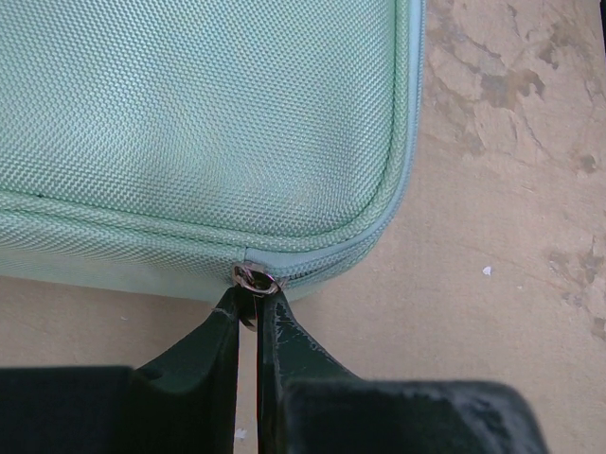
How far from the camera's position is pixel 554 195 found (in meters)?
0.264

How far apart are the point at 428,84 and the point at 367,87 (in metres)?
0.148

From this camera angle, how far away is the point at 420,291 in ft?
0.761

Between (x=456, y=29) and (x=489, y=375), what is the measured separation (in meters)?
0.223

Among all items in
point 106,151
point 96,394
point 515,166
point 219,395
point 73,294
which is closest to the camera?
point 96,394

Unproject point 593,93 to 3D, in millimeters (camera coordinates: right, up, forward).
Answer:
(200, 93, 291)

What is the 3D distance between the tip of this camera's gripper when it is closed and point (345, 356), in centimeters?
8.9

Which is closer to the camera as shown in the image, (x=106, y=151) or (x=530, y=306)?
(x=106, y=151)

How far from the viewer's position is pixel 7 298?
0.191m

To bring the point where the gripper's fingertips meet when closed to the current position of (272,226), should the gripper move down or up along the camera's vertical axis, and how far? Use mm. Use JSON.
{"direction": "up", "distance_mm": 27}

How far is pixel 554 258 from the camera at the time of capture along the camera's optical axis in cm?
25.3

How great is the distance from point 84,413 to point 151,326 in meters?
0.181

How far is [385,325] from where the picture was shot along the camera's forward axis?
0.223 meters

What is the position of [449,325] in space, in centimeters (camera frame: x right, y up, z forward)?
(8.1, -5.5, 23.0)

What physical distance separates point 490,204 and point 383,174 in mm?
148

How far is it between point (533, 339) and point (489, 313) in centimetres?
3.0

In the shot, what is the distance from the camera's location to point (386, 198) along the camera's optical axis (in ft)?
0.433

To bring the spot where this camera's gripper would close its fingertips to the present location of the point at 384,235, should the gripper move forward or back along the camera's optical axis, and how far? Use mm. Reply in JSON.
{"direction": "forward", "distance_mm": 89}

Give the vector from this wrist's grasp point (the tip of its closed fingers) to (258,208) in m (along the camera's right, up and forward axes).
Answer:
(0.003, 0.032, -0.021)

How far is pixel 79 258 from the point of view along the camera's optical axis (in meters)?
0.126

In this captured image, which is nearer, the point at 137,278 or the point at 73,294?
the point at 137,278

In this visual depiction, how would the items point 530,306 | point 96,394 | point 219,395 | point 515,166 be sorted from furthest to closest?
1. point 515,166
2. point 530,306
3. point 219,395
4. point 96,394

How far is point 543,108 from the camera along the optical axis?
0.280 m

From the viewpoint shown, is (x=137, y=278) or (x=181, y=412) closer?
(x=181, y=412)

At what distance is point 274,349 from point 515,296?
0.652ft

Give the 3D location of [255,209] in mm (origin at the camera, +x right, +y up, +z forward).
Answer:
(-15, 5, 126)

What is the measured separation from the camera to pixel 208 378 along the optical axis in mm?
73
